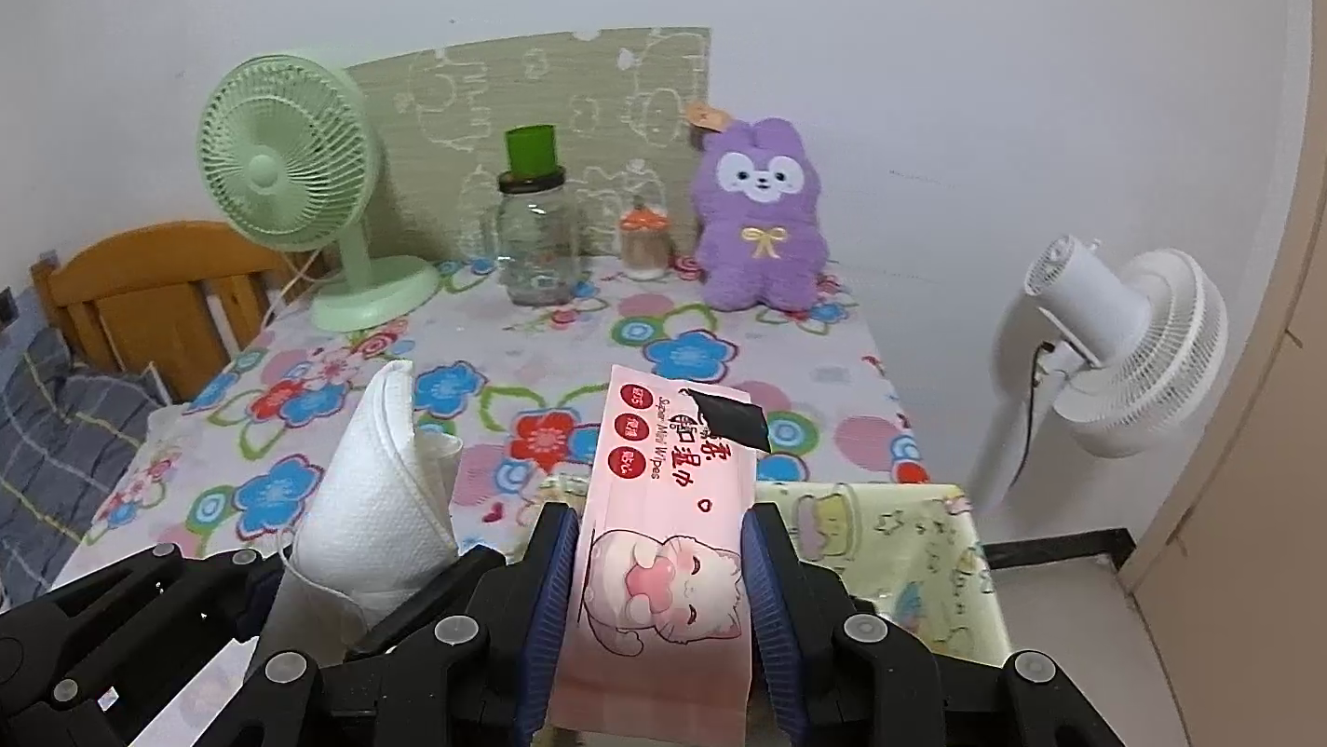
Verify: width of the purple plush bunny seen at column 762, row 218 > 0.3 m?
no
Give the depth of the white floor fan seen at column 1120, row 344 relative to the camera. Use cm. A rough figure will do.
52 cm
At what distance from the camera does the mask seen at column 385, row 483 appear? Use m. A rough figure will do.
0.11 m
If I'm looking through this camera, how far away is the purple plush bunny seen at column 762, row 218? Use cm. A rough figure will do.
56 cm
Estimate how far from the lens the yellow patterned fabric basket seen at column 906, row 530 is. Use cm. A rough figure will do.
25 cm
